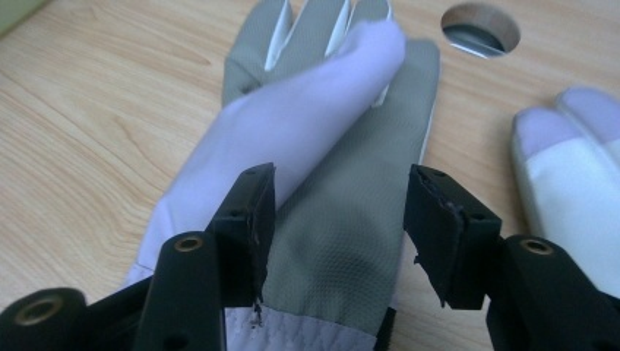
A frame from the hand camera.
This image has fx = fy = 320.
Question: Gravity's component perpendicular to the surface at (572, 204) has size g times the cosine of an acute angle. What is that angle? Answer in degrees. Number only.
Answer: 32

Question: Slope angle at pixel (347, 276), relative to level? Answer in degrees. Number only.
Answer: 5

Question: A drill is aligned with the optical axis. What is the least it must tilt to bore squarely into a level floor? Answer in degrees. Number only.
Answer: 25

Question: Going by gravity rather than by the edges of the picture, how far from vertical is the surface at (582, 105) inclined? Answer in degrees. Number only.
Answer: 60

